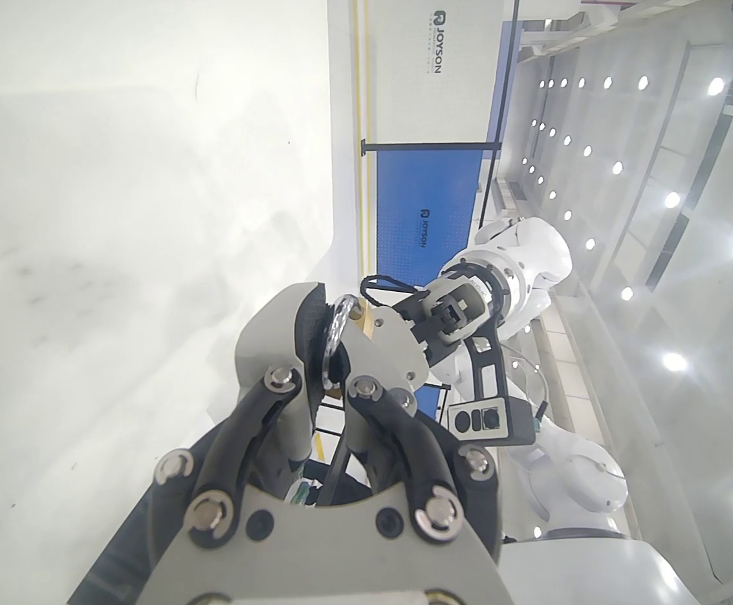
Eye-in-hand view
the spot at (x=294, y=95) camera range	421 millimeters.
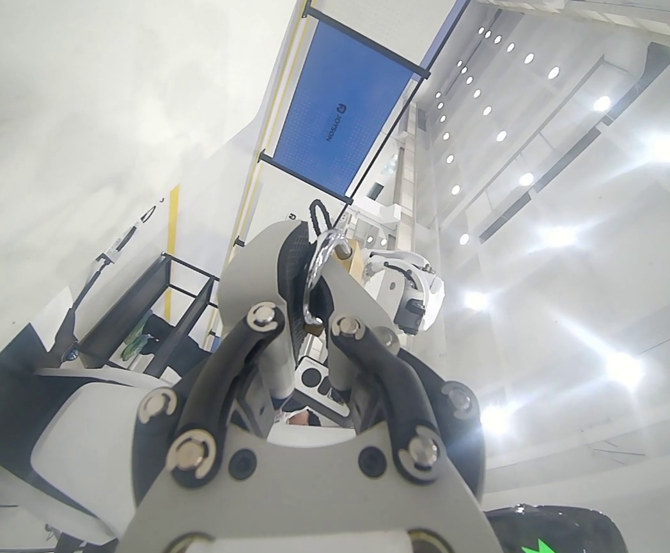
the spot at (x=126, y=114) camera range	226 millimeters.
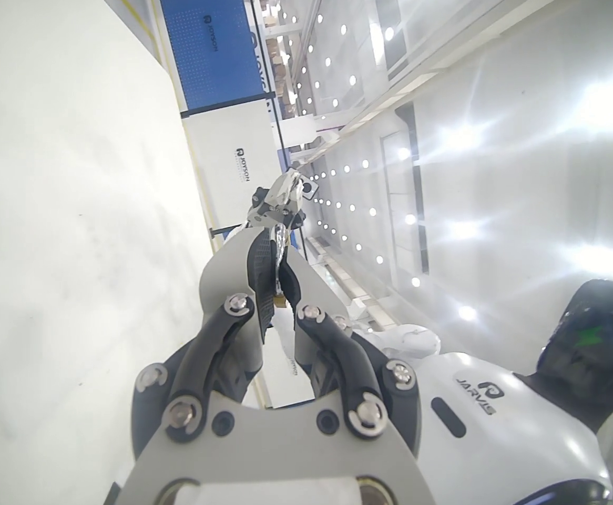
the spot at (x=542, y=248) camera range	3985 millimeters.
